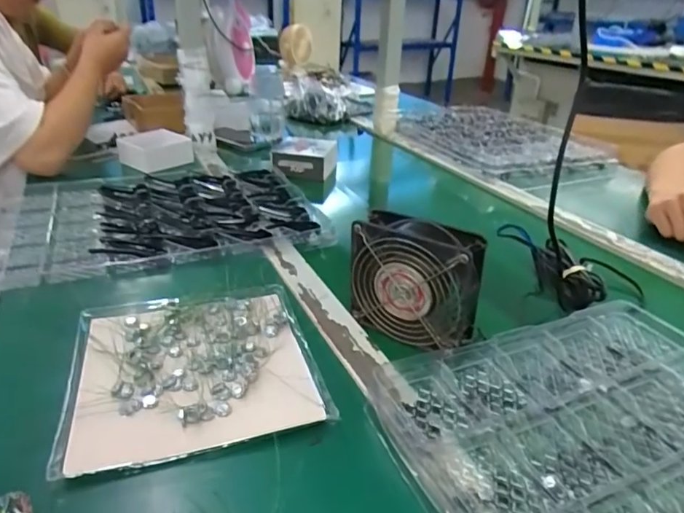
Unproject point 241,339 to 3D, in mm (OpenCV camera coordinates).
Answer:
(-96, 80, 471)

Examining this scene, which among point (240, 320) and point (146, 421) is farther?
point (240, 320)

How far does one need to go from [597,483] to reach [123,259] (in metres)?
0.524

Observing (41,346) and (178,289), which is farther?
(178,289)

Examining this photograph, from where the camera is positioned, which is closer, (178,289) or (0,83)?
(178,289)

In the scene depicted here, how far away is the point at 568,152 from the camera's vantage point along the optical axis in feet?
3.480

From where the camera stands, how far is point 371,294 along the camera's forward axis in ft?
1.638

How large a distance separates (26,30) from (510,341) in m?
1.733

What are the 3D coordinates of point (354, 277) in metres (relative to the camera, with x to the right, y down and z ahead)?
(0.012, 0.022, 0.511)

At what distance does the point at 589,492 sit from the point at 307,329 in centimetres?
26.3

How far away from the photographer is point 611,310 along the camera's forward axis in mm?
524

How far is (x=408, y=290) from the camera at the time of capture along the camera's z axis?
1.558ft

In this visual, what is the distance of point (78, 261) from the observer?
0.605 metres

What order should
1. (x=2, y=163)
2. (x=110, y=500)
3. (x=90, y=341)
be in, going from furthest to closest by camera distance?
1. (x=2, y=163)
2. (x=90, y=341)
3. (x=110, y=500)

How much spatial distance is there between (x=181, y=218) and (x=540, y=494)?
0.566 metres

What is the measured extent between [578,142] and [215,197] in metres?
0.789

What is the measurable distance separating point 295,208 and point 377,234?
309mm

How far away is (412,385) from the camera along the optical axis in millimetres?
403

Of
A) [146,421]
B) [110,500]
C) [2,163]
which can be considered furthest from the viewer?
[2,163]

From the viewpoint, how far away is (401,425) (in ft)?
1.207

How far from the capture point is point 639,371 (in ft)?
1.469

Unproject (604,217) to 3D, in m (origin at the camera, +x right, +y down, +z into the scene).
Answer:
(0.541, -0.080, 1.052)

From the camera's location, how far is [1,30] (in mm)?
1007
